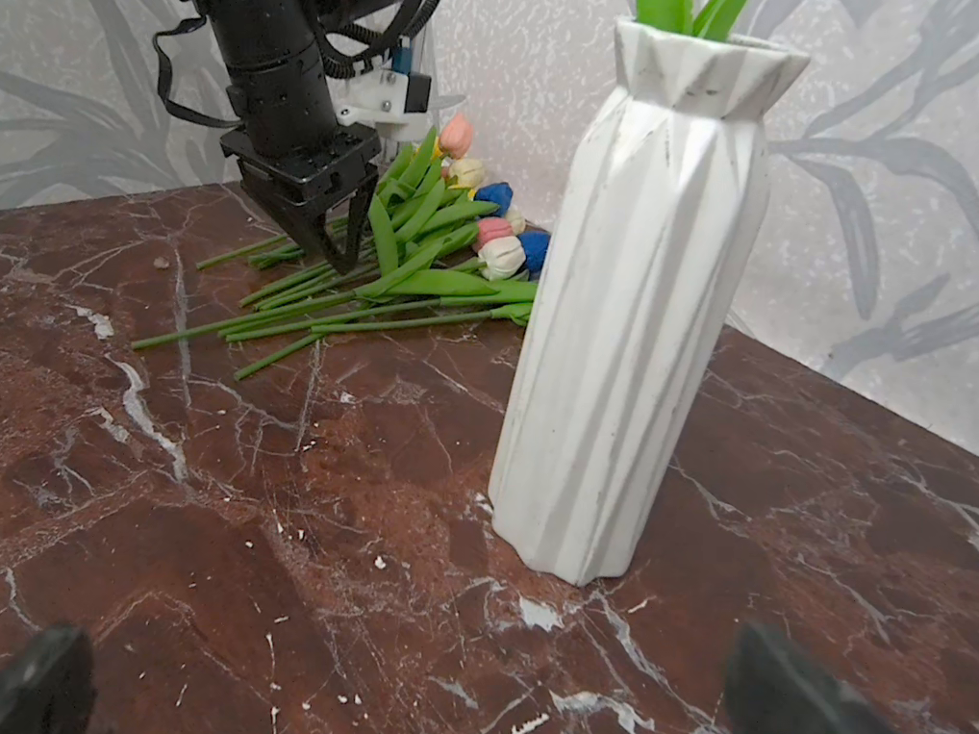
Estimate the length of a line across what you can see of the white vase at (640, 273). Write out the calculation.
Actual span ≈ 23.7 cm
Edges: (545, 570), (715, 42)
Apparent span = √((715 − 545)² + (570 − 42)²) = 555 px
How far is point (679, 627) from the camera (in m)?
0.311
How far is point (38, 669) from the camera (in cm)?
8.3
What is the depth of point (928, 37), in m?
0.481
